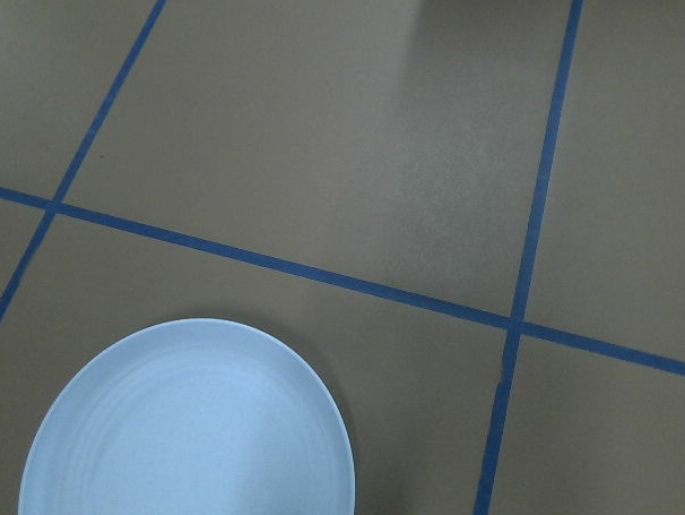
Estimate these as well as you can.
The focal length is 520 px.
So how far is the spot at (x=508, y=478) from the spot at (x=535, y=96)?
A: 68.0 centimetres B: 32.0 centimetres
B
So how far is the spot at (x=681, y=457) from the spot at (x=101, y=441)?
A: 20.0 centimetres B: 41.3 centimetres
B
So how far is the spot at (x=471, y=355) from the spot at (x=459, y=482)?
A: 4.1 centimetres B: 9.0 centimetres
B
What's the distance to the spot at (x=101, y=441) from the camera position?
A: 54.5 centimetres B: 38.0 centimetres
B
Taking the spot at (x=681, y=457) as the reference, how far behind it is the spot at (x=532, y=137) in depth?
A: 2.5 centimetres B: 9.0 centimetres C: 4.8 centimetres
B
